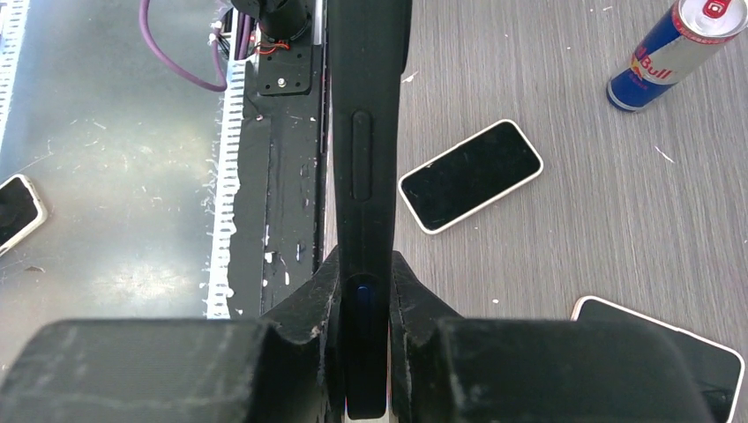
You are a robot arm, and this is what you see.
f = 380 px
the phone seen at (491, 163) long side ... 6 inches
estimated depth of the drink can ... 12 inches
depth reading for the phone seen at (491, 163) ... 17 inches
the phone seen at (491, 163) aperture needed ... 3 inches
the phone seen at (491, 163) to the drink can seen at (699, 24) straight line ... 8 inches
